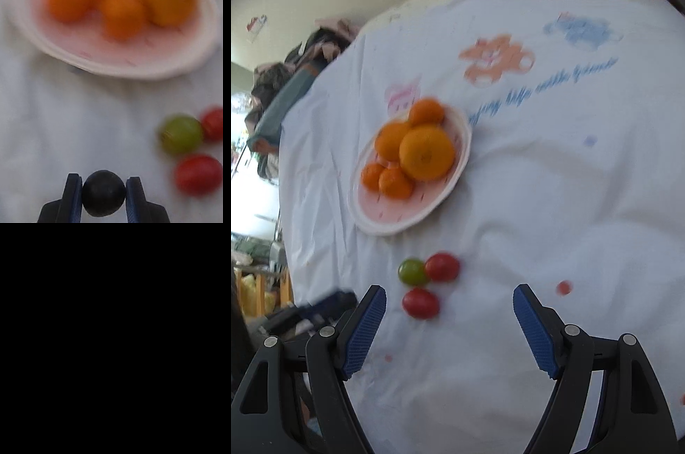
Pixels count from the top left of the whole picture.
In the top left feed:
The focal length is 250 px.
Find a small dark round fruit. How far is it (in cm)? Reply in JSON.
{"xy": [104, 193], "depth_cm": 11.5}
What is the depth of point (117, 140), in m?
0.187
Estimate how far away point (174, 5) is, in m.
0.201
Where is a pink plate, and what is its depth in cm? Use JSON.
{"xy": [182, 58], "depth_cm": 19.6}
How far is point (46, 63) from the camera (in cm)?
19.5
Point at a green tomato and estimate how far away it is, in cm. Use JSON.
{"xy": [180, 134], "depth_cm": 17.9}
